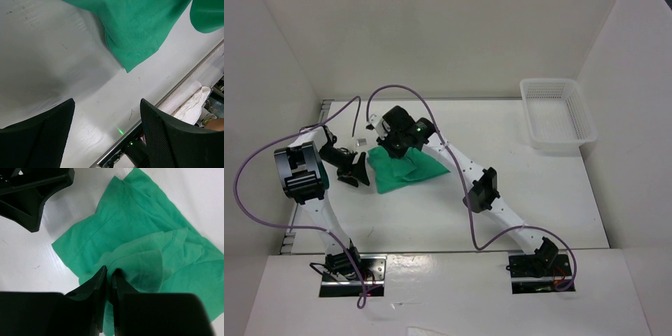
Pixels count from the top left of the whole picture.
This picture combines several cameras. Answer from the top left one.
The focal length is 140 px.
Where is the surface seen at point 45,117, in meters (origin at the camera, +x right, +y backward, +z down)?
(-0.045, -0.092, 0.022)

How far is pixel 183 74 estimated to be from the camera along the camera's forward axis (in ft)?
1.272

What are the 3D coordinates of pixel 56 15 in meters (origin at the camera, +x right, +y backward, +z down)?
(-0.042, -0.103, -0.053)

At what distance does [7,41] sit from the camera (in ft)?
0.306

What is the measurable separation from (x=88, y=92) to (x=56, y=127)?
7.8 cm

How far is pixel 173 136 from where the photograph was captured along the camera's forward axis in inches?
2.65

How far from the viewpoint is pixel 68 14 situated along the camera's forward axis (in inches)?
4.26

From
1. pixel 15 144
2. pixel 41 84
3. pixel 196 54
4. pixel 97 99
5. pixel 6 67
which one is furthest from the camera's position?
pixel 196 54

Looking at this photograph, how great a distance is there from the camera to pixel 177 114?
599 millimetres

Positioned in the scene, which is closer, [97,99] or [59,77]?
[59,77]

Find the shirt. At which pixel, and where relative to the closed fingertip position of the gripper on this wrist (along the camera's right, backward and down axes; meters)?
(140, 31), offset (0.035, 0.009, -0.072)

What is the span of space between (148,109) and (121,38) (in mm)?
67

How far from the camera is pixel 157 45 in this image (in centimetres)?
16.8

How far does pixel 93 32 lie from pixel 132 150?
1.072ft

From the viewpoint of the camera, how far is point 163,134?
0.080 metres

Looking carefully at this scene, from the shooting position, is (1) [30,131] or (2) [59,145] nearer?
(1) [30,131]

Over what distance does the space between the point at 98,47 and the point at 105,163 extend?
1.123 feet

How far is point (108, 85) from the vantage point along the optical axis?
195 mm

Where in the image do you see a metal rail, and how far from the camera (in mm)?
[182, 80], 409 mm
